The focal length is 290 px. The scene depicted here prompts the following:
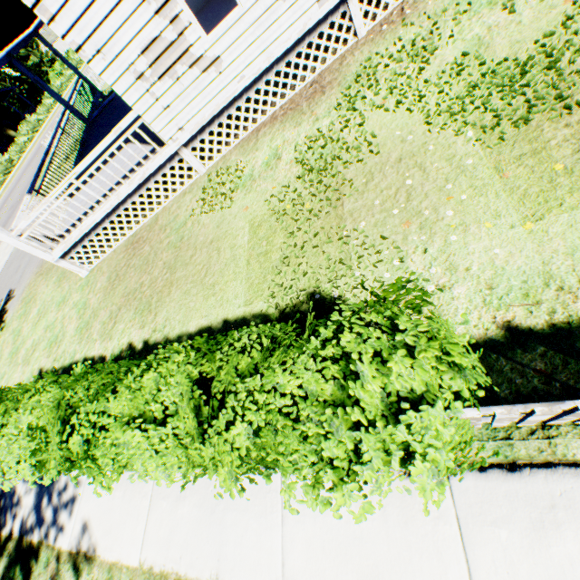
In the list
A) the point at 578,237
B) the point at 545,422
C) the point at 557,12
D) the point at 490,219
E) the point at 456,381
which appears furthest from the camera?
the point at 557,12

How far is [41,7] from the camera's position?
497cm

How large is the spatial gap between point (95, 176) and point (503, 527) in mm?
12696

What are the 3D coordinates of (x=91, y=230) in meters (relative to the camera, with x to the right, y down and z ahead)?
(-5.62, -1.69, 8.23)

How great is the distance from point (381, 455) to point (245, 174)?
6.56m

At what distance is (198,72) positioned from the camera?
6297 millimetres

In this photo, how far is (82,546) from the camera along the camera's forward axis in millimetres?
4488

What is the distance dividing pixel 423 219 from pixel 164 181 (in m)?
8.09

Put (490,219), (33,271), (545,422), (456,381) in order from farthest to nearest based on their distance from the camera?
(33,271) → (490,219) → (545,422) → (456,381)

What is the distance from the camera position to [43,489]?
5.55 meters

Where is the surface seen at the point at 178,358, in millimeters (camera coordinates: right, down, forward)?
(-1092, 673, 2854)

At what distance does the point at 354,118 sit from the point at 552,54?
9.39 feet

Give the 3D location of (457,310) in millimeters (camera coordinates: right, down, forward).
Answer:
(1899, 232, 3293)

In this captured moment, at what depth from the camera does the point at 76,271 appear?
29.3ft

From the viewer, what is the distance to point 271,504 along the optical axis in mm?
3336

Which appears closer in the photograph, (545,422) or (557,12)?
(545,422)

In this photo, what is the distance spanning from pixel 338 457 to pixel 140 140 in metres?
10.5

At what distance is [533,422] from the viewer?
231 centimetres

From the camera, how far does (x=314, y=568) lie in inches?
113

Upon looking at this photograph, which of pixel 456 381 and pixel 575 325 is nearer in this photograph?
pixel 456 381

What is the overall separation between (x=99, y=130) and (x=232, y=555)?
1578 centimetres

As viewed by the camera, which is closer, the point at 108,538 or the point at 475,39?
the point at 108,538

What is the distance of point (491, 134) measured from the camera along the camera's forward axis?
13.1 feet
